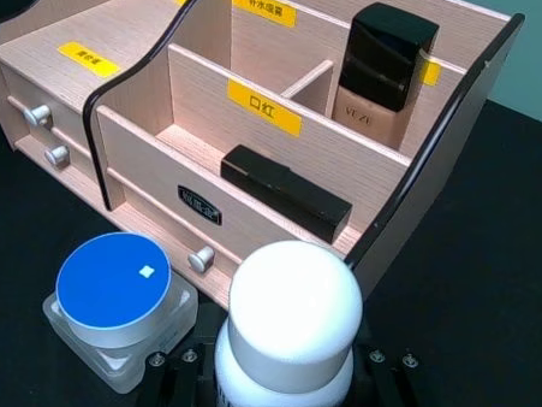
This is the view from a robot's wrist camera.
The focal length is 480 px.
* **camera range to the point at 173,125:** 31.8 centimeters
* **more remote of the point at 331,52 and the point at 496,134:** the point at 496,134
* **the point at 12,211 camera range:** 31.3 centimeters
